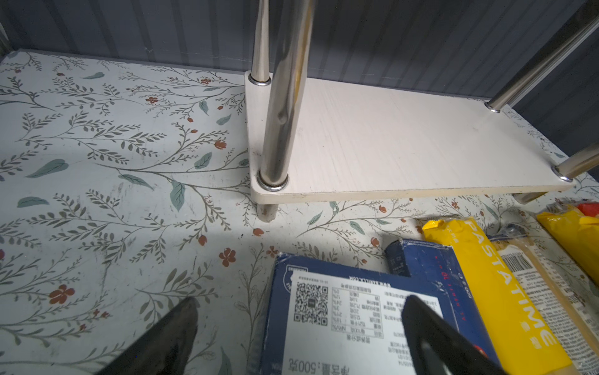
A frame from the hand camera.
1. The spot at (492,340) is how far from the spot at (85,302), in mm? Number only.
373
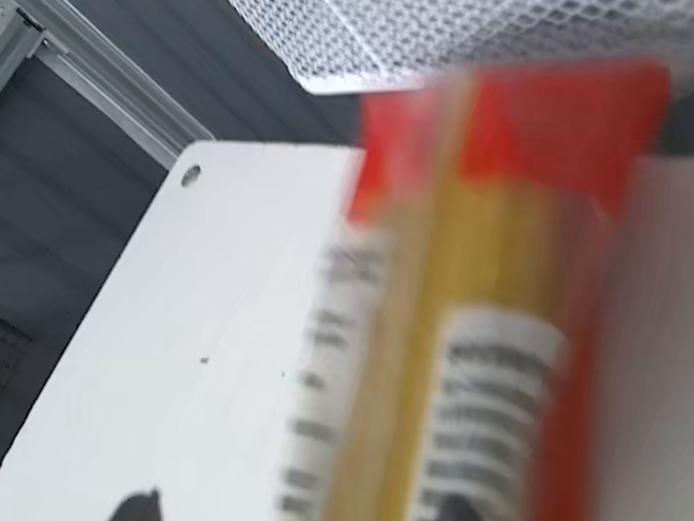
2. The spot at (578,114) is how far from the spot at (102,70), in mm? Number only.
618
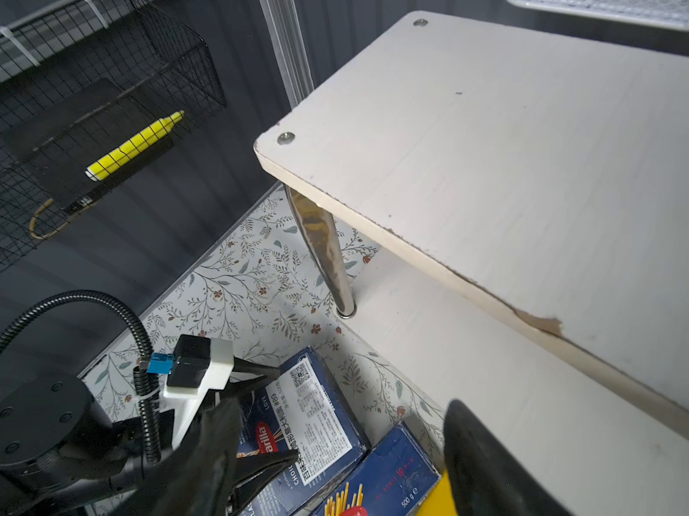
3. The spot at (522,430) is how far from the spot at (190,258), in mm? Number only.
648
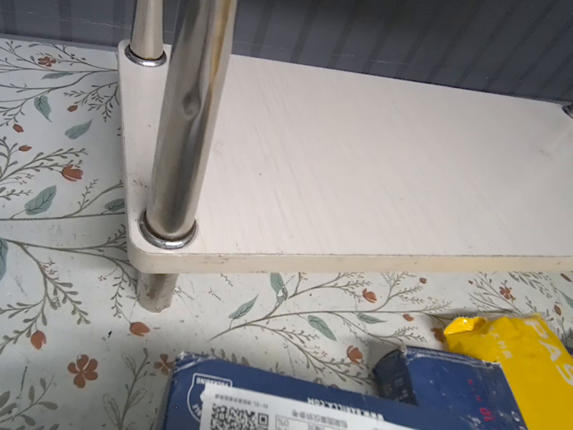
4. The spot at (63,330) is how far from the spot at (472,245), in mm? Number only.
261
